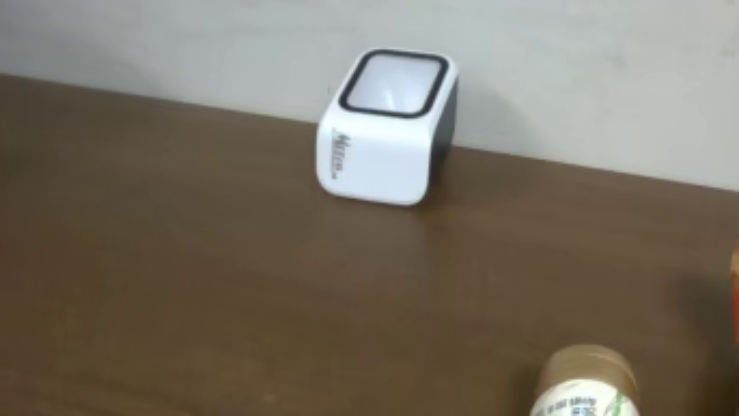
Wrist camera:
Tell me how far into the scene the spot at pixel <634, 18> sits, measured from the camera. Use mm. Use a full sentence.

From the viewpoint of this photo, the spot at pixel <634, 18> is 546 mm away.

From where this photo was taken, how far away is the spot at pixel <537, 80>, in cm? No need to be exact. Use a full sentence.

In this image, the depth of the spot at pixel <537, 80> is roughly 60 cm.

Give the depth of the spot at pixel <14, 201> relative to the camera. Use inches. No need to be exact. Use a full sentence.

The camera is separated from the spot at pixel <14, 201> by 22 in.

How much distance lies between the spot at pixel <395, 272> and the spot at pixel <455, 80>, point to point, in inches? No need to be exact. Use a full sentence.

In the real scene, the spot at pixel <395, 272> and the spot at pixel <455, 80> are separated by 8 in, point to point.

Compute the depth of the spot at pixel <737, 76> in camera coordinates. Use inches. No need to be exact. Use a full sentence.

In camera coordinates, the spot at pixel <737, 76> has a depth of 21 in.

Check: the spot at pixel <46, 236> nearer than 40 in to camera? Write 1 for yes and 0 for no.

1

